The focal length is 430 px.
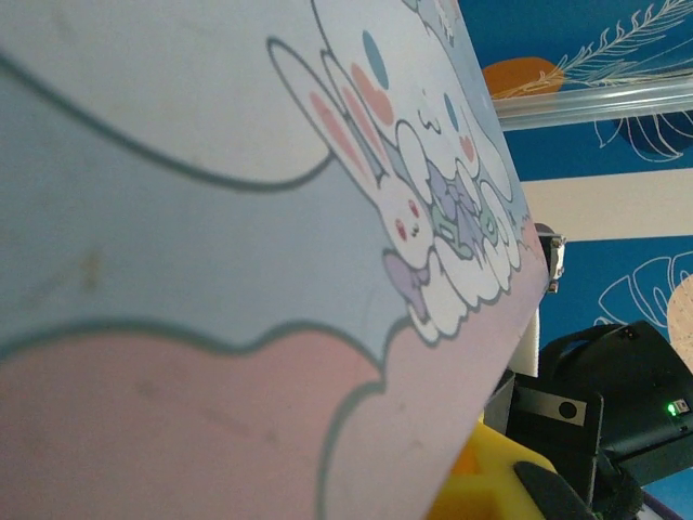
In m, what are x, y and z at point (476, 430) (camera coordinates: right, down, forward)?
(0.022, 0.030, 0.073)

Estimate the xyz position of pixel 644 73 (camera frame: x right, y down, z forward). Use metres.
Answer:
(0.476, -0.297, 0.673)

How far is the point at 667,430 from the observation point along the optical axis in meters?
0.20

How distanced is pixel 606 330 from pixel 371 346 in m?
0.22

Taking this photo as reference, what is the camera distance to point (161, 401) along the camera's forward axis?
0.111 ft

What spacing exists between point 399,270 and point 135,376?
0.04 metres

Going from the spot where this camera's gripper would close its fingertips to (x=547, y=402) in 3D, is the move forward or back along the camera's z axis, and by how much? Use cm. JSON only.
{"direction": "forward", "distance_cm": 6.6}

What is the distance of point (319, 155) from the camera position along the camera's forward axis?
59mm

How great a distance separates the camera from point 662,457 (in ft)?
0.68

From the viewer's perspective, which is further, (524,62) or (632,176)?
(632,176)

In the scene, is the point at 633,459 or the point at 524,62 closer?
the point at 633,459

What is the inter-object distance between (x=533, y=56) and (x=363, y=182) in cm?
69.8

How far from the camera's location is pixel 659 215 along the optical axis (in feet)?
2.25

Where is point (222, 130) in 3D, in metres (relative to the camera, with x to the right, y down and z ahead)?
(-0.014, -0.014, 0.047)

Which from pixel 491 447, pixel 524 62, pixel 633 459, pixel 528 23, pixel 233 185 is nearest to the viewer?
pixel 233 185

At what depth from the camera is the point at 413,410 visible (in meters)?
0.06

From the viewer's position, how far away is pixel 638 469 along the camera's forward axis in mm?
211

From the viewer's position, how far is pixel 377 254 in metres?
0.06

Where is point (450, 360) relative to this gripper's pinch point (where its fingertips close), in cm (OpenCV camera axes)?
(1.6, -1.8, -2.3)

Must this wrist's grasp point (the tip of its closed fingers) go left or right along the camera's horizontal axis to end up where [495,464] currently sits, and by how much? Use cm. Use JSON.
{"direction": "right", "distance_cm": 2.1}

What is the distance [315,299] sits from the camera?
50mm

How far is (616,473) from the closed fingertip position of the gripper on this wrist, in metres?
0.19

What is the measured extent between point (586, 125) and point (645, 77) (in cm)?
10.5

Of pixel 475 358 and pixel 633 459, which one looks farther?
pixel 633 459

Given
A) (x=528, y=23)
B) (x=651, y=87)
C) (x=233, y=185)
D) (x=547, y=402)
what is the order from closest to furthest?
(x=233, y=185) → (x=547, y=402) → (x=528, y=23) → (x=651, y=87)

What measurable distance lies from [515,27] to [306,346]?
2.186 feet
